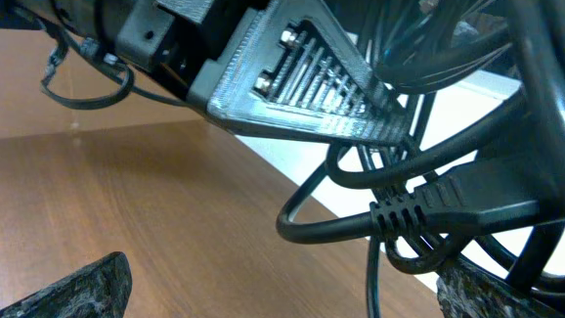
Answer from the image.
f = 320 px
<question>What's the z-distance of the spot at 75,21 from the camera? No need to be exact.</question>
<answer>approx. 13 cm</answer>
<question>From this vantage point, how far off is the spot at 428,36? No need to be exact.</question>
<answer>approx. 12 cm</answer>
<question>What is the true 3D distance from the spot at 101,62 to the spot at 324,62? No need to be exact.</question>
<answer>approx. 10 cm</answer>
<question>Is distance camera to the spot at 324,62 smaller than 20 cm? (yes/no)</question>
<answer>yes</answer>
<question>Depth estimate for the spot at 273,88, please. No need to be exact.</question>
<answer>approx. 12 cm</answer>
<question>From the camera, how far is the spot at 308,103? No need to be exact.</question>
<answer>approx. 13 cm</answer>
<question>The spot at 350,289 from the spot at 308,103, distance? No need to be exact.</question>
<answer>approx. 52 cm</answer>
